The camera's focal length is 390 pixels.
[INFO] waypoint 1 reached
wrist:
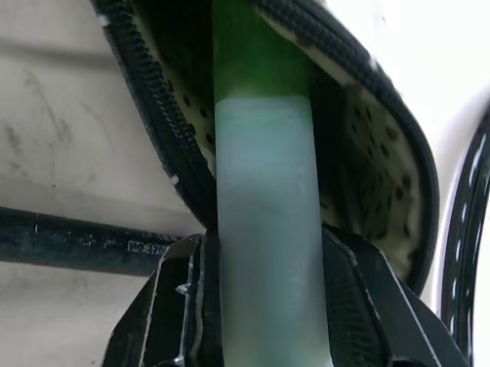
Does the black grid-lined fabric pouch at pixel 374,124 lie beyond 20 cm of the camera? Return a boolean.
False
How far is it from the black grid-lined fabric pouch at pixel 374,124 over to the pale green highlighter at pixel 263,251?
3.9 cm
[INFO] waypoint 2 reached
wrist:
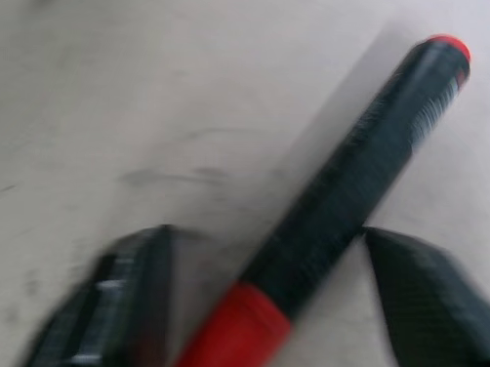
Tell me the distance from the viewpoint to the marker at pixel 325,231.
9.4 cm
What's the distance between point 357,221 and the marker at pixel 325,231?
1.0 cm
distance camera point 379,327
9.7 cm
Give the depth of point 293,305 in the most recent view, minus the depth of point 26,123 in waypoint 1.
-2.3 cm
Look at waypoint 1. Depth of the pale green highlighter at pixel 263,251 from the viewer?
8.3 cm
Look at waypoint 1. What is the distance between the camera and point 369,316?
6.3 cm
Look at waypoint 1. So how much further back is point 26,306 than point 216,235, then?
2.3 cm
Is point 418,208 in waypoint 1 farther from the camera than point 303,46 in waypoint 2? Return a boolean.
False
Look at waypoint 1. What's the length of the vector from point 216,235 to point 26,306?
6.9 cm
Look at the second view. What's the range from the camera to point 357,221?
9.9 cm
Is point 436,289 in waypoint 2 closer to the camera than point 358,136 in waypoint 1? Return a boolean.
True
